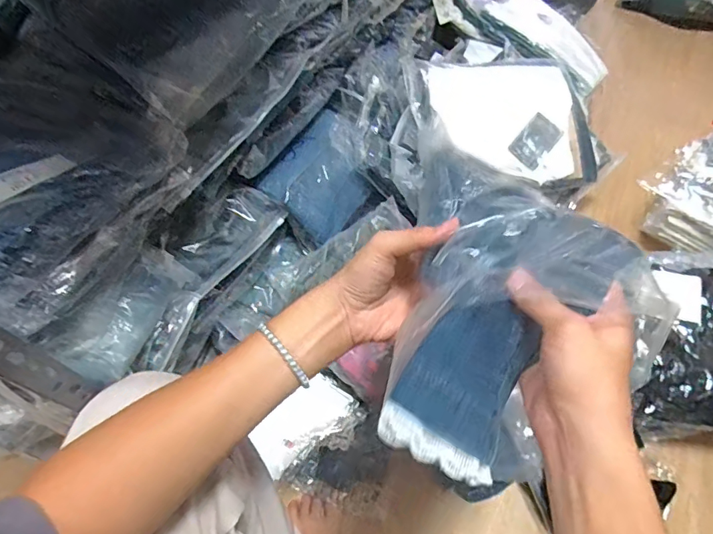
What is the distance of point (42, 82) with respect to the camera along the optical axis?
1.770 ft

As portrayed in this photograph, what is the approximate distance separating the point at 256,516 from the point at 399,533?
332 millimetres

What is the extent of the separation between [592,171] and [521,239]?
2.060ft

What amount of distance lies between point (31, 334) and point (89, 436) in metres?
0.161

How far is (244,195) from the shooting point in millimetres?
635

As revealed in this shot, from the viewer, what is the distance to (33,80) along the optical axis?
54.6cm

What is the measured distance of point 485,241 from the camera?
323mm

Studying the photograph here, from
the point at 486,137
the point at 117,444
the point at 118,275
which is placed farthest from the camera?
the point at 486,137

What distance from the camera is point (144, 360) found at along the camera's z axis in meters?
0.507

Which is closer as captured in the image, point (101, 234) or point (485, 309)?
point (485, 309)

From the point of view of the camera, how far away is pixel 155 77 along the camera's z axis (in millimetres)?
514

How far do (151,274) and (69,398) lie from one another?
16.1 cm

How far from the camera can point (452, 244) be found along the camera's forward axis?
32.6cm

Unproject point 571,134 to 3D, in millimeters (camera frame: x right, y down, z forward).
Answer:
(383, -236, 832)

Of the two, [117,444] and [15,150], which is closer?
[117,444]

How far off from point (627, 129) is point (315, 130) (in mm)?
809

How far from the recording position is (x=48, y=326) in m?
0.431

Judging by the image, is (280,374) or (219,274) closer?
(280,374)

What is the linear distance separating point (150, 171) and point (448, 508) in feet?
2.087

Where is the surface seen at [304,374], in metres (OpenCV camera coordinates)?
(-0.040, 0.083, 0.359)

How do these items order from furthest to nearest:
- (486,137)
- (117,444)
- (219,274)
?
(486,137) > (219,274) > (117,444)

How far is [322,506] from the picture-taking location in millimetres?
710

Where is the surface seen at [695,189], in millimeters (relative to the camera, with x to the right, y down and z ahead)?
(595, -136, 817)
